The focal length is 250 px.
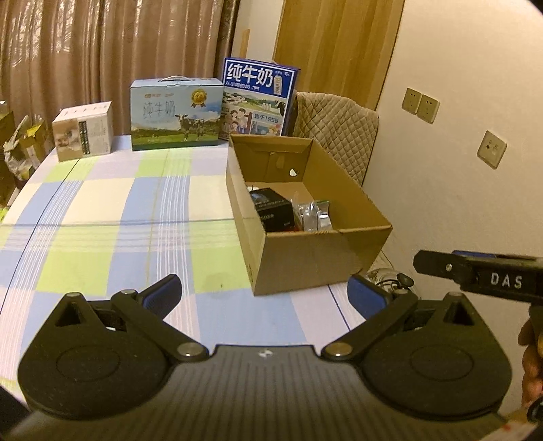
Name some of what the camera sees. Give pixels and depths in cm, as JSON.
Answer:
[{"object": "wooden door", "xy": [332, 48], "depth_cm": 75.9}, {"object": "checked cloth", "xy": [101, 217], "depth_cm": 45.9}, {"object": "cream wall", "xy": [458, 187], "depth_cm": 65.4}]

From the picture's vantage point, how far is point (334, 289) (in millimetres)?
419

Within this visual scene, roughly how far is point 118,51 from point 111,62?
0.08 metres

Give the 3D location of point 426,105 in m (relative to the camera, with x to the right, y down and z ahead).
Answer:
(0.589, -0.404, 0.726)

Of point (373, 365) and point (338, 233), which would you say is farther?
point (338, 233)

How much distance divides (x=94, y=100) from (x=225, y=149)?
1.18 metres

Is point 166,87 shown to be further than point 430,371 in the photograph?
Yes

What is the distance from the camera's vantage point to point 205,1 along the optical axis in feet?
3.57

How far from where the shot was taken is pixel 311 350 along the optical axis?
60 millimetres

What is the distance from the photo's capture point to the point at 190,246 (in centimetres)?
44.9

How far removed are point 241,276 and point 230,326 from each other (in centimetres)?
9.6

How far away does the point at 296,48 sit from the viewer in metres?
0.73

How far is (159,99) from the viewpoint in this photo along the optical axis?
0.62 meters

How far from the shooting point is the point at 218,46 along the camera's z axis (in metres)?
1.31

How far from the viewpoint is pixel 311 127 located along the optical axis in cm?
89.0

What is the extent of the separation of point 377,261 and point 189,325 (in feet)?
2.79

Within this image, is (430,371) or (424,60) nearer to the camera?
(430,371)

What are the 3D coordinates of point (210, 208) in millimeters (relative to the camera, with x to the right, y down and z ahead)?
(-118, -15, 544)
